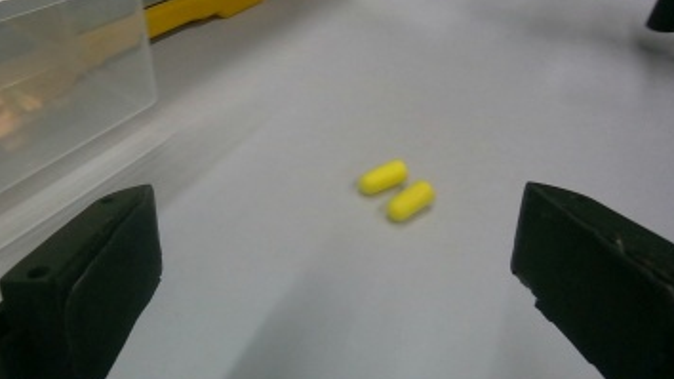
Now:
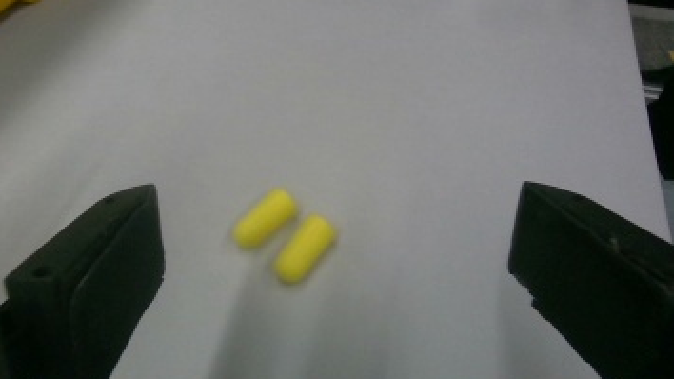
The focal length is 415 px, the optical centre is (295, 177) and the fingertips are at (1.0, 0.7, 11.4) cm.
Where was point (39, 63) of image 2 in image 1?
[225, 55]
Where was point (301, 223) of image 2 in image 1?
[409, 185]
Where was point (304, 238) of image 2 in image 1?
[412, 193]
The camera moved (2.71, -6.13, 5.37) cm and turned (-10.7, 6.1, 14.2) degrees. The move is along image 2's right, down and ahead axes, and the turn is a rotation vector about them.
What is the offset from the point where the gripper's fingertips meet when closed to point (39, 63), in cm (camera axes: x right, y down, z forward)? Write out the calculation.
Same point in image 1: (225, 55)
Lens distortion: small
Without the rotation = (225, 55) rotated by (10.7, -6.1, -14.2) degrees = (131, -10)
Disparity in x = 131 - 39 = 92 px
Pixels from centre = 131 - 295 = -164 px
Depth = (focal length * move right - pixels from centre * move ahead) / disparity = (415 * 2.71 - (-164) * 5.37) / 92 = (1124.65 - (-880.68)) / 92 = 2005.33 / 92 = 21.8 cm
Right of the camera: about -13.7 cm
Down from the camera: about -6.0 cm
Offset = (right, down, depth) - fingertips = (-13.7, -6.0, 21.8) - (1.0, 0.7, 11.4) = (-14.7, -6.7, 10.4) cm
Between the fingers? no
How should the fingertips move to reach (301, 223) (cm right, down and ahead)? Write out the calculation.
Same point in image 1: (409, 185)
Lens distortion: small
Without the rotation = (409, 185) rotated by (10.7, -6.1, -14.2) degrees = (354, 85)
Disparity in y = 85 - 223 = -138 px
Pixels from centre = 85 - 177 = -92 px
Depth = (focal length * move down - pixels from centre * move ahead) / disparity = (415 * (-6.13) - (-92) * 5.37) / (-138) = (-2543.95 - (-494.04)) / (-138) = -2049.91 / (-138) = 14.9 cm
Right of the camera = (x - centre x) * depth / focal length = (301 - 295) * 14.9 / 415 = 0.2 cm
Down from the camera = (y - centre y) * depth / focal length = (223 - 177) * 14.9 / 415 = 1.7 cm
Offset = (right, down, depth) - fingertips = (0.2, 1.7, 14.9) - (1.0, 0.7, 11.4) = (-0.8, 1.0, 3.5) cm
Between the fingers? no
